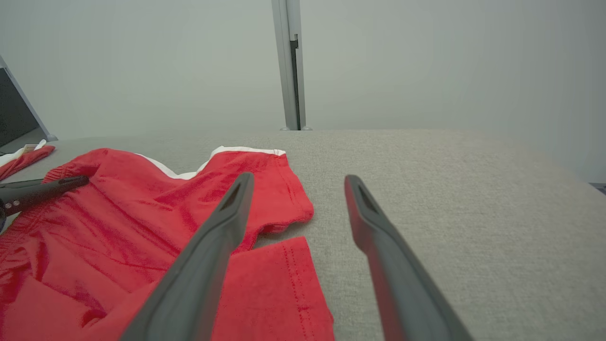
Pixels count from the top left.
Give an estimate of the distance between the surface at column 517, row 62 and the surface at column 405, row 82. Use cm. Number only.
26
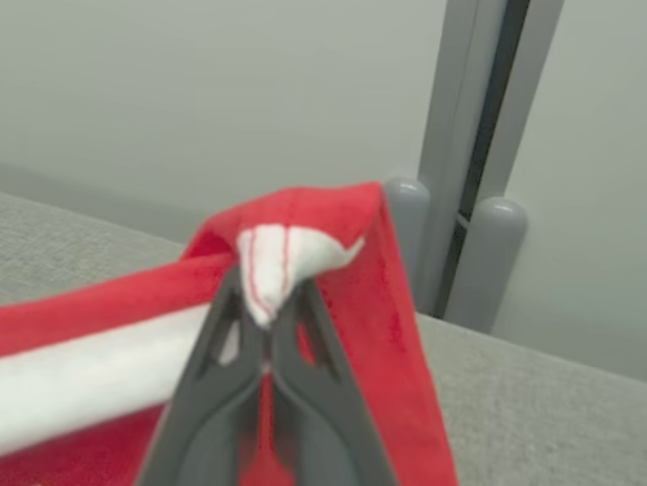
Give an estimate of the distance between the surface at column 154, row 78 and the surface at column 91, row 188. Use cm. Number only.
15
